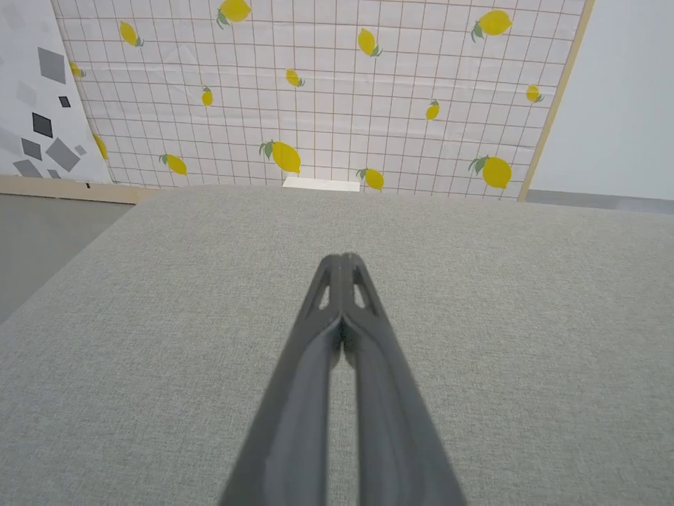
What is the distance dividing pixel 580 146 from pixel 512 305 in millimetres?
1042

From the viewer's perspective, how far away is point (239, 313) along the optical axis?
293 millimetres

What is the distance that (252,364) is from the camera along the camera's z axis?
0.837ft

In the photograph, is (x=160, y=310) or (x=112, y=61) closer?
(x=160, y=310)

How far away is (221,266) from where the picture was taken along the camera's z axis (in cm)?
34.2

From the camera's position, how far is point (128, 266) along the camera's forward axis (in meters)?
0.35

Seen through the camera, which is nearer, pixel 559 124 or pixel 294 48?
pixel 294 48

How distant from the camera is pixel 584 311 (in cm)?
29.7

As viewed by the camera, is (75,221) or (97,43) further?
(75,221)

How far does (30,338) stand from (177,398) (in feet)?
0.52

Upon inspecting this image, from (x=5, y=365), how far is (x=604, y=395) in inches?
17.63

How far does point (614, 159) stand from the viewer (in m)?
1.08

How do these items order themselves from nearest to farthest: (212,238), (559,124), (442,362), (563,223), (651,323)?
(442,362) → (651,323) → (212,238) → (563,223) → (559,124)

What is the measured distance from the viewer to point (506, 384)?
0.24m

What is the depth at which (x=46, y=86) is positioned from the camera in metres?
0.89

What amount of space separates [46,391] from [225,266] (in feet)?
0.55

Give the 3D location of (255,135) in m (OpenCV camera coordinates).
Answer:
(-0.228, -0.328, 0.941)

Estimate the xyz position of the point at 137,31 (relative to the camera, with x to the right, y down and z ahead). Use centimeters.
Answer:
(-49.3, -54.9, 79.8)

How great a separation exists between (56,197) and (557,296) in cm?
144.6

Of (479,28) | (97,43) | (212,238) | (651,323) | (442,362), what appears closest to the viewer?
(442,362)

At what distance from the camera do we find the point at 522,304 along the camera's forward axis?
0.30 meters

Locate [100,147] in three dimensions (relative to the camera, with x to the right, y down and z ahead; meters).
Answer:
(-0.722, -0.322, 0.998)

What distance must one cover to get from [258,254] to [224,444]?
7.39 inches
